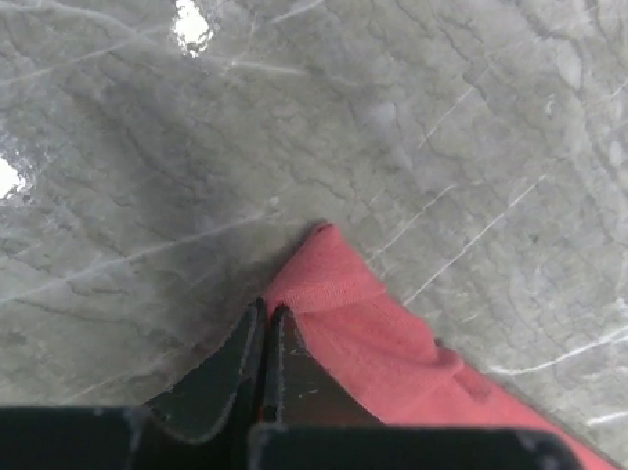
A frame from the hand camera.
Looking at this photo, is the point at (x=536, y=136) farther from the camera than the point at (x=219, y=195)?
Yes.

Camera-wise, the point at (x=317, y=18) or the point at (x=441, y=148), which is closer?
point at (x=317, y=18)

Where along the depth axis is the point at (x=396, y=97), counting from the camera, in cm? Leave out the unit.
16

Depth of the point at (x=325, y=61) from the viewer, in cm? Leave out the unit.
15

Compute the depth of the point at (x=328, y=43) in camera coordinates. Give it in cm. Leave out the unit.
14

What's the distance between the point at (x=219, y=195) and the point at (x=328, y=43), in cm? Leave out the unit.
5

